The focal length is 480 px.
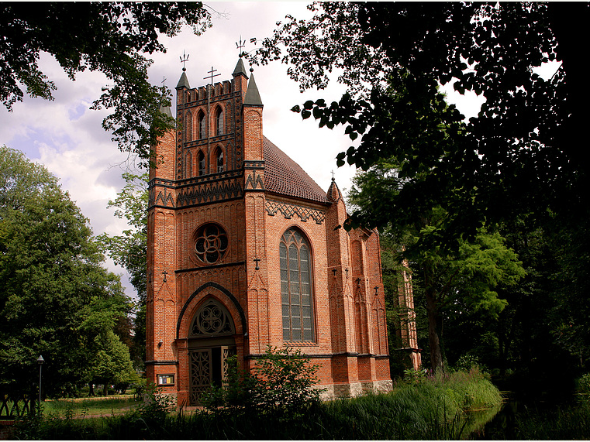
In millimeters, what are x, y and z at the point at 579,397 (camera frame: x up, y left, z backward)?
(-5855, -9425, -15946)

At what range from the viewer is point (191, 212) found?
21488mm

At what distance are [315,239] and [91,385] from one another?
98.2ft

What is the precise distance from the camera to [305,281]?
21671 millimetres

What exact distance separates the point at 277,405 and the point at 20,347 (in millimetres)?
20443

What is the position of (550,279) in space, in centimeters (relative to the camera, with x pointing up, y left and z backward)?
(-336, -1477, -2780)

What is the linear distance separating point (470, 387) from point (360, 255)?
7.95 meters

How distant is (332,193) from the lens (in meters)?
23.3

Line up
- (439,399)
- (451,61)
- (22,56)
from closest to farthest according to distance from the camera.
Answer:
(451,61) → (22,56) → (439,399)

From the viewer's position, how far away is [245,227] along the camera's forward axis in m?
20.1

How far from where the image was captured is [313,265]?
21906 mm

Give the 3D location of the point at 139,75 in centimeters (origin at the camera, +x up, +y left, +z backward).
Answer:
(346, 370, -1144)

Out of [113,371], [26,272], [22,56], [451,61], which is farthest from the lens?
[113,371]

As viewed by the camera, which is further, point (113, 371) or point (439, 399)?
point (113, 371)

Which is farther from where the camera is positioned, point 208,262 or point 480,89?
point 208,262

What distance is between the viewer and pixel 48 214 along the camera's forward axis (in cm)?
2750

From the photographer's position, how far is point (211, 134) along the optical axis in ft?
73.7

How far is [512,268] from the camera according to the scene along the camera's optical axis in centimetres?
2209

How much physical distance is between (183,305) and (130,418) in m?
10.8

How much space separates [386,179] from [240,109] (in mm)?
7463

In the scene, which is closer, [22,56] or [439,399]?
[22,56]

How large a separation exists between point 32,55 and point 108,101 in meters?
2.03

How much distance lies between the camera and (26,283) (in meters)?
25.1
